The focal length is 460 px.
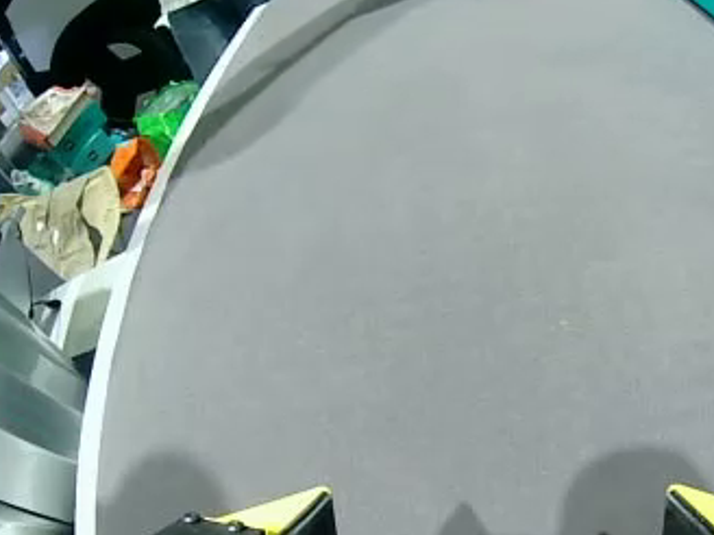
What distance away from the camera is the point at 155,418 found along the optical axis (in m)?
0.29

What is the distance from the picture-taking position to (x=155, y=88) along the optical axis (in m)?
2.02

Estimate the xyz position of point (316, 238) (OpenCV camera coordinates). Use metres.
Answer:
(-0.029, -0.021, 0.324)

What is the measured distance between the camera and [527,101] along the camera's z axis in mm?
337

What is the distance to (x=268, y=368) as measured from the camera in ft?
0.90

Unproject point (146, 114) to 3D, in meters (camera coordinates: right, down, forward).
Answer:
(-0.958, -0.673, 1.802)

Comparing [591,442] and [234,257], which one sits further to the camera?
[234,257]

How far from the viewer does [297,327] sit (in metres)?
0.28

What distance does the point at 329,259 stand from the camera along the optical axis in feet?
1.01

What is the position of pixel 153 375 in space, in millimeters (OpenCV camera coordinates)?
(-158, 72, 318)

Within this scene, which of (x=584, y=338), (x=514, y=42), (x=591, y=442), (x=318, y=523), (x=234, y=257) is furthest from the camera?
(x=514, y=42)

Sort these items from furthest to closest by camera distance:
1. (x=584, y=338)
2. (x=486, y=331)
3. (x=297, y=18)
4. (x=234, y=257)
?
(x=297, y=18) > (x=234, y=257) > (x=486, y=331) > (x=584, y=338)

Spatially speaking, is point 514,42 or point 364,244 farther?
point 514,42

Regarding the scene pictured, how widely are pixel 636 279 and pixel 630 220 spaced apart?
43 millimetres

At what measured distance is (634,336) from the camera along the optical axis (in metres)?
0.20

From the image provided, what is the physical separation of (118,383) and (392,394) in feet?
0.79

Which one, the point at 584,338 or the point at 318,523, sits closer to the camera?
the point at 318,523

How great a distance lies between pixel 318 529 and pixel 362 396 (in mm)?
145

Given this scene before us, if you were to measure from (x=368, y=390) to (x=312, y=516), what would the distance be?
148 mm

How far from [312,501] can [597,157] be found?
28.0 centimetres

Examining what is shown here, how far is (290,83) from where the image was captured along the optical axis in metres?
0.50

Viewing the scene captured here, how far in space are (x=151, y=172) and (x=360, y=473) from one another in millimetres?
2105

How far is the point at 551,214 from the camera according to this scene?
0.26m
